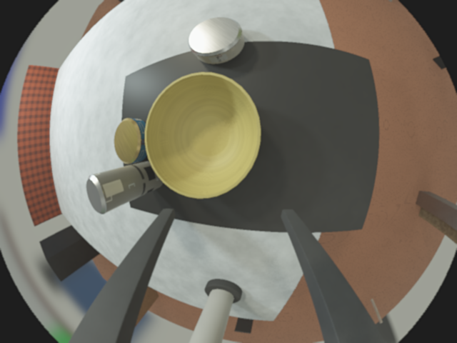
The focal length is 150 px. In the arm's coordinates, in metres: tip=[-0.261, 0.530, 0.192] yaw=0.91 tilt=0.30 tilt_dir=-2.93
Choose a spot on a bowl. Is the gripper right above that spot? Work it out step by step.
Bowl: at (202, 135)
Spot straight below the gripper: (247, 176)
Offset right in the image ≈ -0.069 m
Offset up in the image ≈ 0.061 m
Image right, in the arm's axes = (cos(yaw), sin(yaw)) = (cos(0.91), sin(0.91)) = (0.614, 0.790)
Image up, in the arm's axes = (-sin(yaw), cos(yaw)) = (-0.790, 0.614)
Move = offset right · image right + offset up · image up = -0.069 · (0.614, 0.790) + 0.061 · (-0.790, 0.614) = (-0.091, -0.017) m
Goal = tip + move = (-0.261, 0.530) + (-0.091, -0.017) = (-0.352, 0.513) m
Length of the move = √((-0.091)² + (-0.017)²) = 0.093 m
Lined up (within 0.02 m)? 0.093 ≥ 0.02, so no
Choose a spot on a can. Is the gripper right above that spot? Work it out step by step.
Can: at (121, 186)
Spot straight below the gripper: (247, 176)
Offset right in the image ≈ -0.147 m
Offset up in the image ≈ 0.001 m
Image right, in the arm's axes = (cos(yaw), sin(yaw)) = (cos(0.91), sin(0.91)) = (0.614, 0.790)
Image up, in the arm's axes = (-sin(yaw), cos(yaw)) = (-0.790, 0.614)
Move = offset right · image right + offset up · image up = -0.147 · (0.614, 0.790) + 0.001 · (-0.790, 0.614) = (-0.091, -0.116) m
Goal = tip + move = (-0.261, 0.530) + (-0.091, -0.116) = (-0.352, 0.414) m
Length of the move = √((-0.091)² + (-0.116)²) = 0.147 m
Lined up (within 0.02 m)? 0.147 ≥ 0.02, so no
